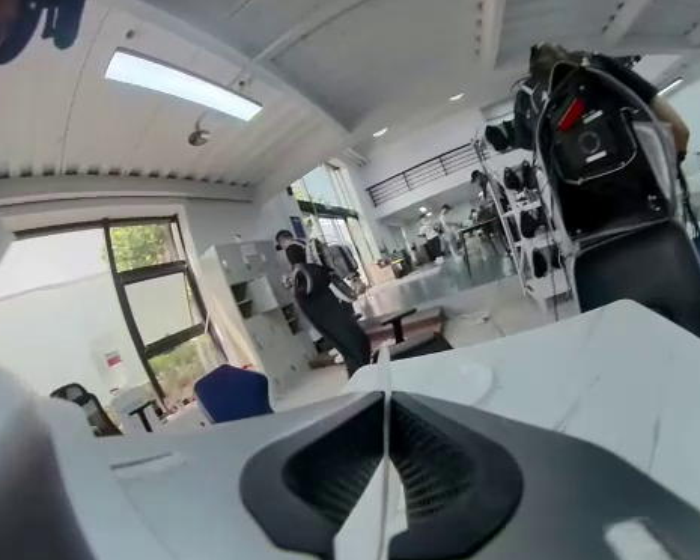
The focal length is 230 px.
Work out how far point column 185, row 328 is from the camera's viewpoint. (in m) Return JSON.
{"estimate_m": 2.60}
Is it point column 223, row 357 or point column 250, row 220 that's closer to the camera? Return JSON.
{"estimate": "point column 223, row 357"}
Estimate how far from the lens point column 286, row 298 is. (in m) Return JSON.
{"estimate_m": 3.11}
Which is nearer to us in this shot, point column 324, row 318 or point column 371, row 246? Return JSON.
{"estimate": "point column 324, row 318"}
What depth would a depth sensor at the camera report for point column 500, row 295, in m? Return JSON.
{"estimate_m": 2.34}
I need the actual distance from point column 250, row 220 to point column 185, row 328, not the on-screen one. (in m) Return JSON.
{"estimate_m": 1.85}
